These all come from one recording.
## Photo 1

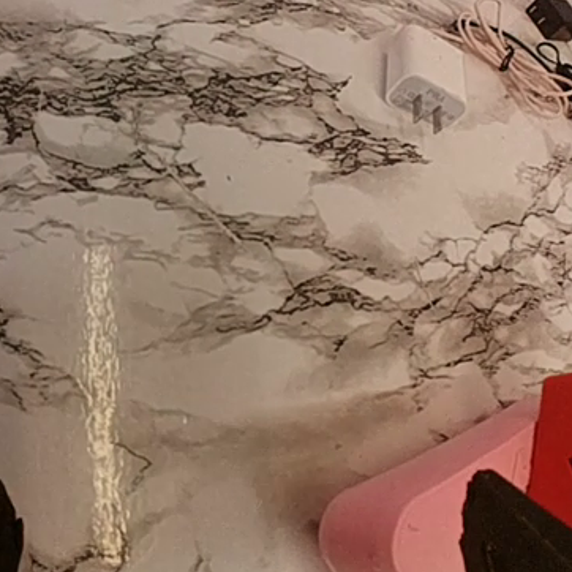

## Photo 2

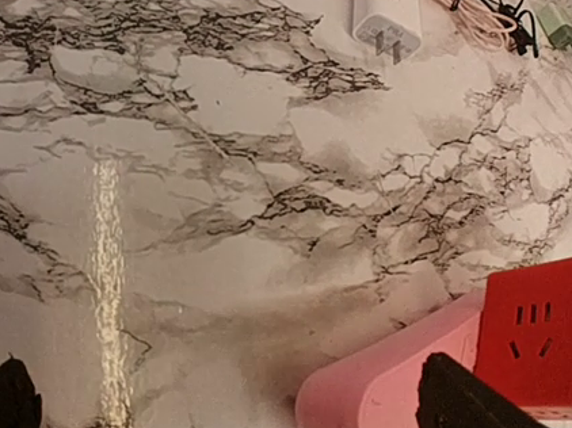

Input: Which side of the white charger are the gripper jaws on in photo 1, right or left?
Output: left
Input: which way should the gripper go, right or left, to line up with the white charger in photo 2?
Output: right
